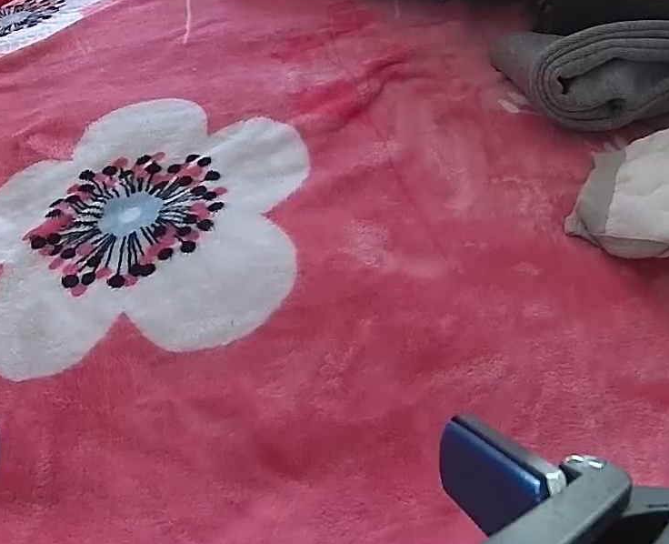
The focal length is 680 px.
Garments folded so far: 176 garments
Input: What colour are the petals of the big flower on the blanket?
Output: The petals of the big flower are white.
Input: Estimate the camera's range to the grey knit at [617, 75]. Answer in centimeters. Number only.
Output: 43.8
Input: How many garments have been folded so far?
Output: So far, 176 garments have been folded.
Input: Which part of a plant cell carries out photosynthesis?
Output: Photosynthesis takes place in the chloroplasts.
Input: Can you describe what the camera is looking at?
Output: The camera is looking down at a soft pink blanket with a large flower printed on it. Some folded or bundled fabric lies on the right side. Part of the gripper, with a blue tip, comes in from the lower right corner.
